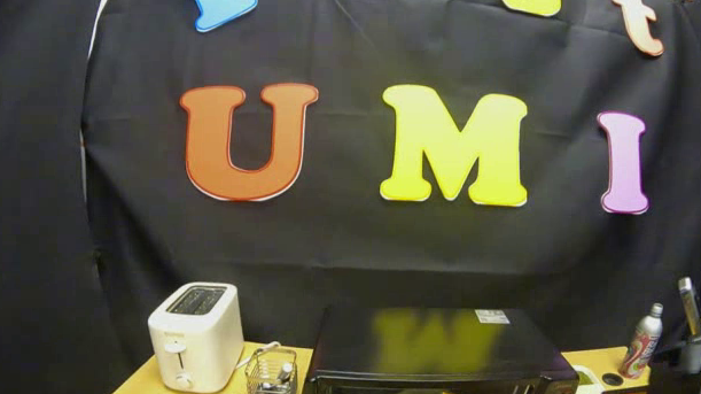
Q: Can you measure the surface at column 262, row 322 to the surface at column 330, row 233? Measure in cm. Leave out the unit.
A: 27.7
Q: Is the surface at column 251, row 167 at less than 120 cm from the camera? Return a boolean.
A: True
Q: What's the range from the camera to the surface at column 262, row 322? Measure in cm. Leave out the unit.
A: 75.2
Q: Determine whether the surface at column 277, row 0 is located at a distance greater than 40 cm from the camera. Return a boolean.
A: True
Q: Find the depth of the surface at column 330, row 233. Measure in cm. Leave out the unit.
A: 74.2
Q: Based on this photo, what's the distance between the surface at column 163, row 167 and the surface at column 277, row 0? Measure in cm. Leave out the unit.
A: 50.0
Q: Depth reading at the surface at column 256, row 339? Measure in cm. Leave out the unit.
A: 75.3
